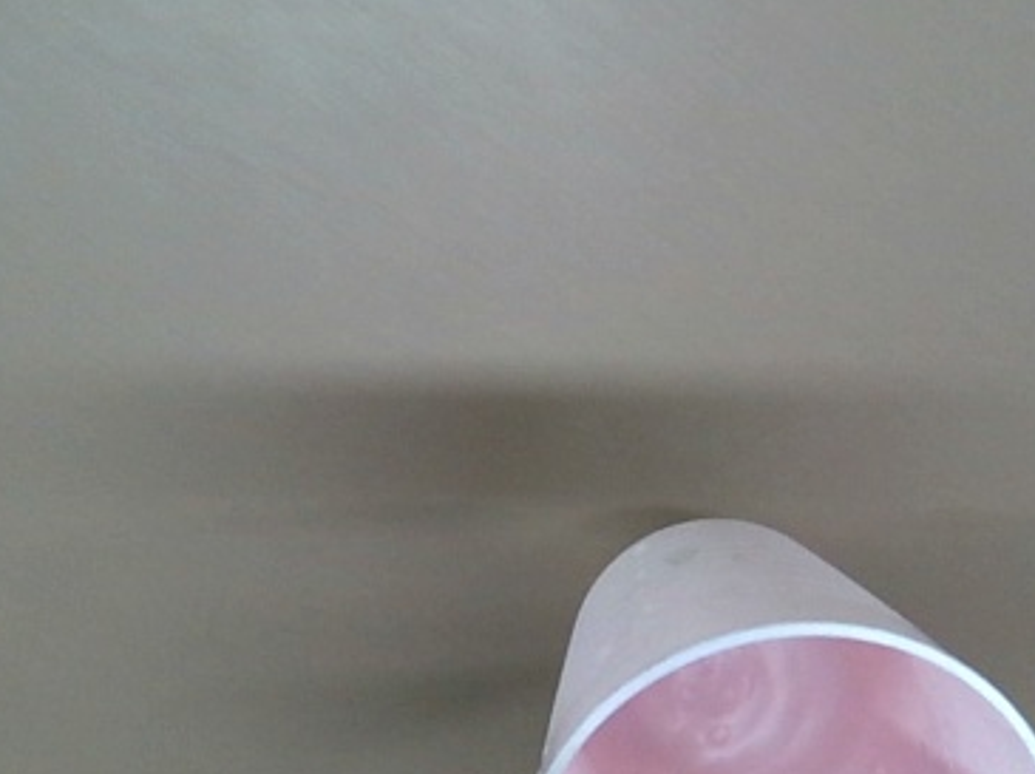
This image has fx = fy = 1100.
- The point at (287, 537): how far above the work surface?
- ~0.0 cm.
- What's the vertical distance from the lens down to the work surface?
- ~25.8 cm.
